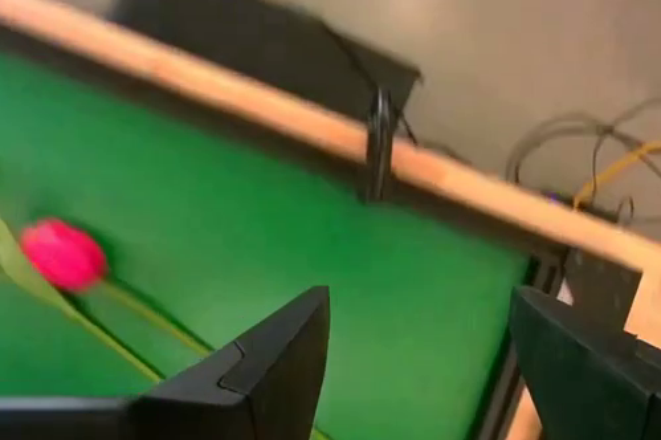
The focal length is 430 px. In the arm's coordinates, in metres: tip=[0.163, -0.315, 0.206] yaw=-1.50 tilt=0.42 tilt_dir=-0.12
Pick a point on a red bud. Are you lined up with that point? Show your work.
Red bud: pixel (61, 252)
Spot straight below the gripper: (381, 273)
Error right in the image: about -0.207 m
Error up in the image: about 0.015 m
Image right, in the arm's axes = (cos(yaw), sin(yaw)) = (cos(-1.50), sin(-1.50)) = (0.071, -0.997)
Image up, in the arm's axes = (-sin(yaw), cos(yaw)) = (0.997, 0.071)
Move = error right * image right + error up * image up = -0.207 * (0.071, -0.997) + 0.015 * (0.997, 0.071) = (0.000, 0.207) m
Goal = tip + move = (0.163, -0.315) + (0.000, 0.207) = (0.163, -0.108) m
Length of the move = sqrt(0.000^2 + 0.207^2) = 0.207 m
Lined up (within 0.02 m)? 0.207 >= 0.02, so no
